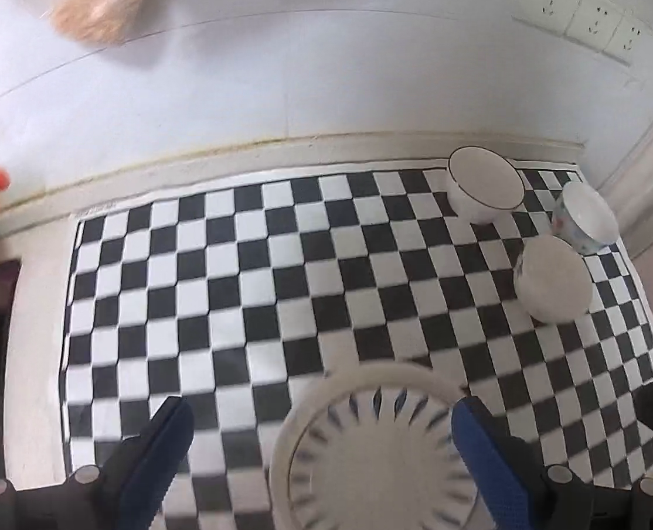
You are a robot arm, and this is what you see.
[INFO] line length the surface at <88, 392> to the surface at <435, 55>: 0.578 meters
[INFO] the surface at <435, 55> vs the surface at <88, 392> nearer: The surface at <88, 392>
[INFO] nearer to lens (the surface at <329, 431> / the surface at <499, 133>): The surface at <329, 431>
[INFO] the surface at <554, 274> observed depth: 0.404 meters
[INFO] lens-to-surface at <560, 489> distance: 0.059 meters
[INFO] sensor-to-surface at <191, 348> distance: 0.364 meters
[INFO] Euclidean the surface at <329, 431>–the surface at <554, 274>: 0.343 meters
